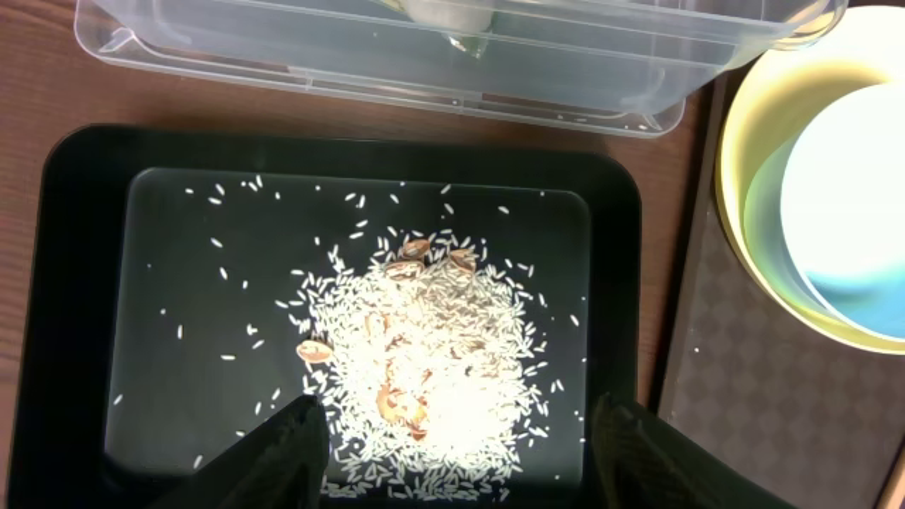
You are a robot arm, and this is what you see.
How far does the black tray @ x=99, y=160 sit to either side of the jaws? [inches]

6.7 inches to the left.

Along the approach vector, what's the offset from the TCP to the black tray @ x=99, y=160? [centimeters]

14.4 centimeters.

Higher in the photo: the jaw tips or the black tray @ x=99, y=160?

The black tray @ x=99, y=160.

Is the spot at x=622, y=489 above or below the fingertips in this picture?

Below.

